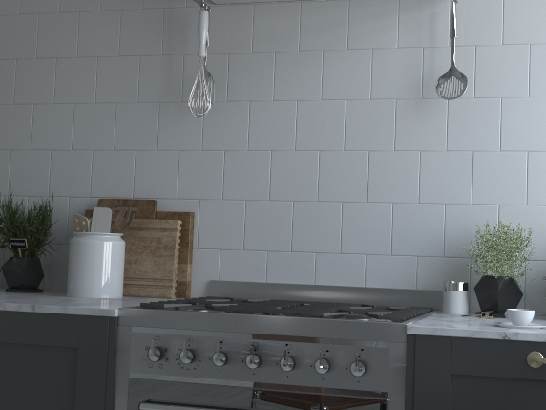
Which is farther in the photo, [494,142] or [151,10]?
[151,10]

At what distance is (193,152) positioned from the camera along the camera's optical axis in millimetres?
2921

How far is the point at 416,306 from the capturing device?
2611mm

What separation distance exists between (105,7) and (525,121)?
60.3 inches

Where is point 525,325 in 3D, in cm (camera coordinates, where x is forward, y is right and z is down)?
(205, 62, 30)

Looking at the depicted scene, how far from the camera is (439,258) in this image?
2617mm

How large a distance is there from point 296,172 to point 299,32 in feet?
1.53

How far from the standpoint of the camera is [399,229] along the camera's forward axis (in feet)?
8.75

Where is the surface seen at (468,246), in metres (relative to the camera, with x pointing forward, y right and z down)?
(2.59, 0.61, 0.13)

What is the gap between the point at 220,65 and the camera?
2.91m

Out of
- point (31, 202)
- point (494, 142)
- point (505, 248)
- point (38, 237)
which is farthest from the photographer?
point (31, 202)

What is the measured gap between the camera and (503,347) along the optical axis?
6.38 ft

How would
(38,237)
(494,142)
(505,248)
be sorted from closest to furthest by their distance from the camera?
(505,248)
(494,142)
(38,237)

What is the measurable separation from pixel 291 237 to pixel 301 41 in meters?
0.65

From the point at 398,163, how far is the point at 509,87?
42 centimetres

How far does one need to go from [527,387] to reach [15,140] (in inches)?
81.2

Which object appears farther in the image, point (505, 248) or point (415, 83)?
point (415, 83)

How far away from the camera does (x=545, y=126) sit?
8.31 feet

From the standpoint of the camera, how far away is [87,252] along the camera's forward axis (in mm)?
2722

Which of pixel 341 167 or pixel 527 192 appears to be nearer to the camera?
pixel 527 192

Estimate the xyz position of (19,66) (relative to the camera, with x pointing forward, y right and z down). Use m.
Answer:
(3.17, -0.92, -0.51)

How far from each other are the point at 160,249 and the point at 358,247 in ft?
2.16

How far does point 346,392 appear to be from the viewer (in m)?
2.07
